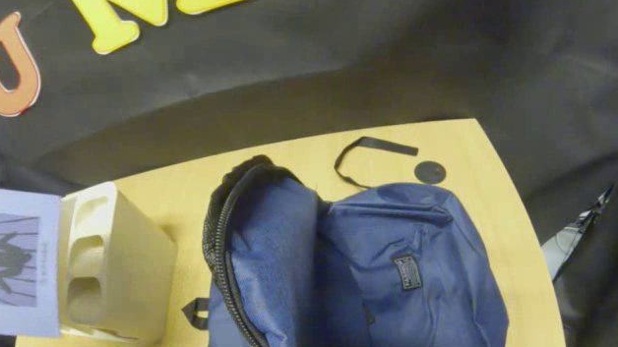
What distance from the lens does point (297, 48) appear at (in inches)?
19.58

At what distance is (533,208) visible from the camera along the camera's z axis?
675mm

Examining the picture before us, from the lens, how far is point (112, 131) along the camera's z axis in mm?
622

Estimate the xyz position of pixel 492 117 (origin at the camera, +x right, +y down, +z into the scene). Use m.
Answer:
(0.370, -0.148, 0.568)

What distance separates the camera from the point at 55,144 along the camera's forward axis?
2.107 ft

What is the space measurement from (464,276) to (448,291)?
0.030 meters

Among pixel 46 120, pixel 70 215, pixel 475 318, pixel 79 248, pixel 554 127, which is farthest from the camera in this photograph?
pixel 46 120

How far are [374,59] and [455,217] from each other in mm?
316

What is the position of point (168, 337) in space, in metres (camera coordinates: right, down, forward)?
(-0.232, 0.294, 0.416)

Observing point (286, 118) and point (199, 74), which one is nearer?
point (199, 74)

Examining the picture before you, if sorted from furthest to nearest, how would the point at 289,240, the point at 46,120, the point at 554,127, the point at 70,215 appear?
the point at 46,120 → the point at 554,127 → the point at 70,215 → the point at 289,240

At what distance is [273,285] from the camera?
0.129 meters

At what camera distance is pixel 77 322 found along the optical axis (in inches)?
12.42

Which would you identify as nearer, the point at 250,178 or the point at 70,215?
the point at 250,178

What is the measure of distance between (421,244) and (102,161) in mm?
761

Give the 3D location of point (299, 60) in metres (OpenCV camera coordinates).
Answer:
(-0.014, -0.221, 0.513)

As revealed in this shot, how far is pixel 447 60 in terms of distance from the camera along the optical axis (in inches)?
19.22

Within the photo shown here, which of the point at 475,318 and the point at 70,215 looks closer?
the point at 475,318

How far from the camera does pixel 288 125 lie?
0.639 m

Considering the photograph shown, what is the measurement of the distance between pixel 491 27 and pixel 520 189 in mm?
449

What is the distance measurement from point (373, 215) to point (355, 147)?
23.8 cm

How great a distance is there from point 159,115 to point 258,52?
0.834ft

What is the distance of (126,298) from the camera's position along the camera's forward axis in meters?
0.371
